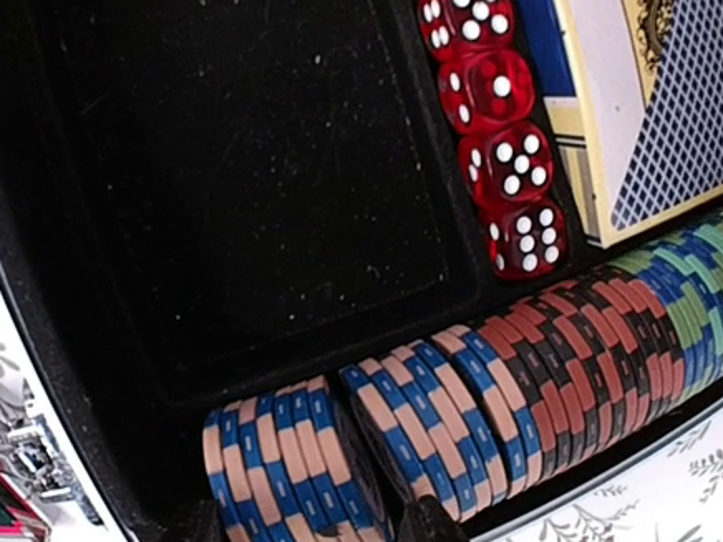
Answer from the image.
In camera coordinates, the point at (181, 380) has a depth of 4.5 inches.
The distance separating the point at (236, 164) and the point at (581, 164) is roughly 2.9 inches.
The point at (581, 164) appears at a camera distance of 4.6 inches.
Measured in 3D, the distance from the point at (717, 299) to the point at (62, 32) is 6.0 inches.
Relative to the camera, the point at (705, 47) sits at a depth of 4.4 inches.
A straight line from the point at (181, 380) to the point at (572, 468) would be 3.5 inches long.
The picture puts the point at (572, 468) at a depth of 4.7 inches.
